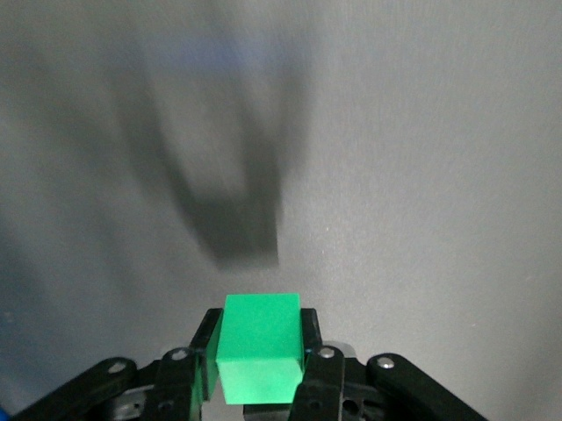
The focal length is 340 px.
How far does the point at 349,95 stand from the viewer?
0.148 metres

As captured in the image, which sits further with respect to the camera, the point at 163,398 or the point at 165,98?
the point at 165,98

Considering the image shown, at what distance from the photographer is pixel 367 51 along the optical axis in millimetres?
139

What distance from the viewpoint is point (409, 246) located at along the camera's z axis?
7.60 inches

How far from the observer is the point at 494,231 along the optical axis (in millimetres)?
190

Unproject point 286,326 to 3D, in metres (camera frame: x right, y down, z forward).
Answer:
(0.001, 0.047, 0.143)

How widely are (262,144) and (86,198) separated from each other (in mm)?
93

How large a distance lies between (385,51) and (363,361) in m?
0.206

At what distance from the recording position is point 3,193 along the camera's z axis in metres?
0.166

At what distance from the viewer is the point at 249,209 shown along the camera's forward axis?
17.6 cm

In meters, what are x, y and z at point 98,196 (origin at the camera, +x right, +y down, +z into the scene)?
(-0.092, -0.009, 0.169)

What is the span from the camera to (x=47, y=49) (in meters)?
0.135

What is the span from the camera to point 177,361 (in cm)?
11.3

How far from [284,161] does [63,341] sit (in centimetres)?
19.2

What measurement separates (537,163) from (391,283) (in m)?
0.099

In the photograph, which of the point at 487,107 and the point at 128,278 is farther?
the point at 128,278

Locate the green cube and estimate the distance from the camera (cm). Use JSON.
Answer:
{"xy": [260, 346], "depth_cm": 13.5}

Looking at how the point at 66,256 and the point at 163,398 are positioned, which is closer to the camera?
the point at 163,398
